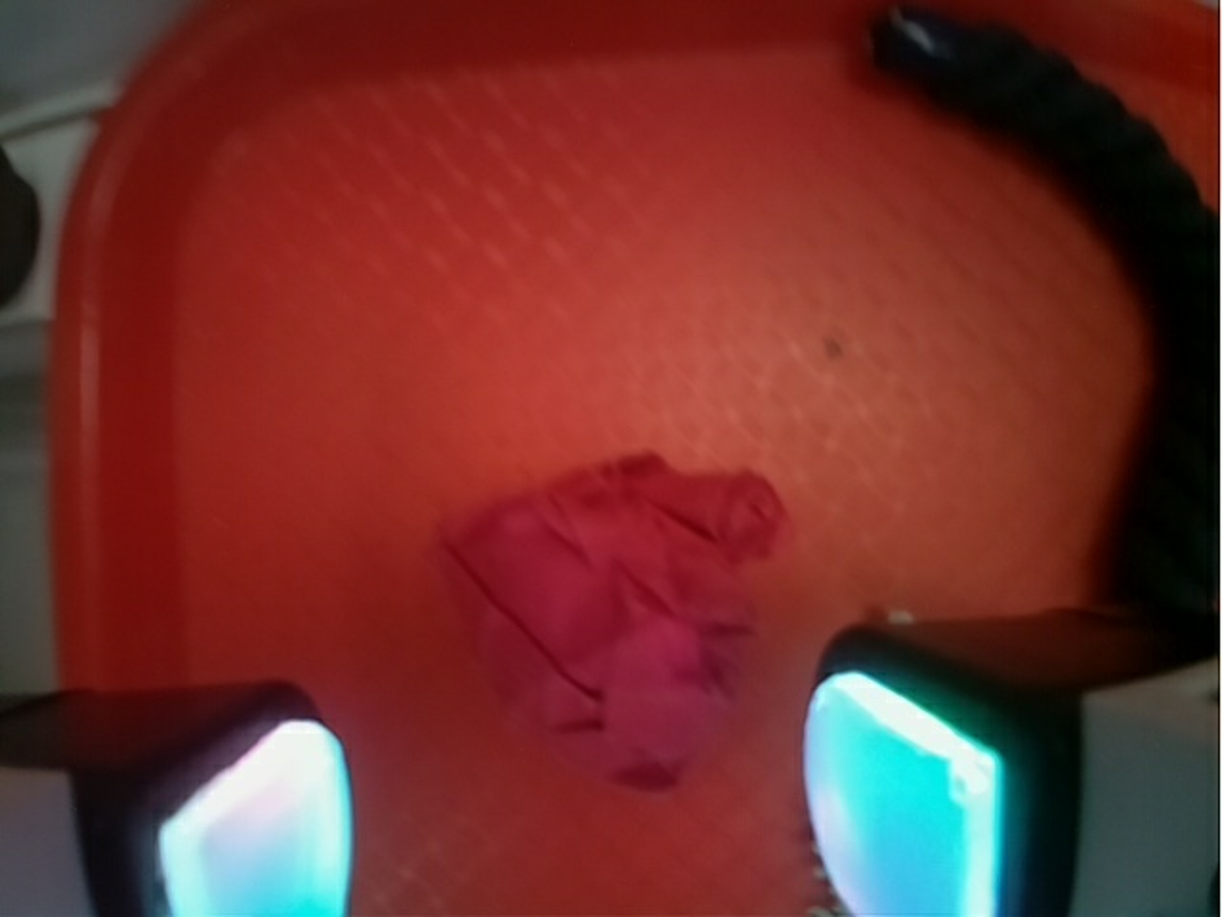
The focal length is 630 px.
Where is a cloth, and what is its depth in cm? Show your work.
Pixel: (596, 583)
Edges: (444, 551), (744, 646)
Span in the image = √((744 − 444)² + (646 − 551)²) = 315 px
True span ≈ 6.2 cm
Depth = focal length × true span / span in the image = 630 × 6.2 / 315 = 12.4 cm
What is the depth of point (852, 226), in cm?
11.8
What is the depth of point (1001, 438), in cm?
11.7
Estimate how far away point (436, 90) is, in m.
0.12
